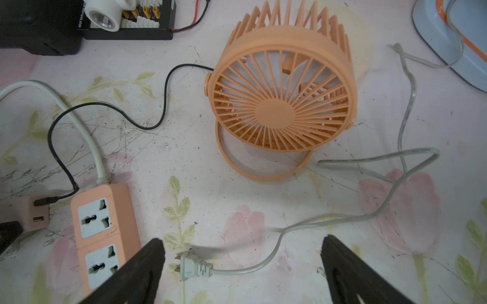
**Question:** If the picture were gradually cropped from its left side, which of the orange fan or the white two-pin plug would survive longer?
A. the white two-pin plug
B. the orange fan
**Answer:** B. the orange fan

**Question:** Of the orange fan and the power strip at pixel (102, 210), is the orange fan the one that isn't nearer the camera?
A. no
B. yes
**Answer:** A. no

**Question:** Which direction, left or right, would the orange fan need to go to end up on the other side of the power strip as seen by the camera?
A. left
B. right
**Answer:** A. left

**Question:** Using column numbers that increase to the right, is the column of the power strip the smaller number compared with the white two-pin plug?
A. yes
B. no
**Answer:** A. yes

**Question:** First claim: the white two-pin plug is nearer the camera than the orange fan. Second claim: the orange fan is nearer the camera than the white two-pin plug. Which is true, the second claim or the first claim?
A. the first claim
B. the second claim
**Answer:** B. the second claim

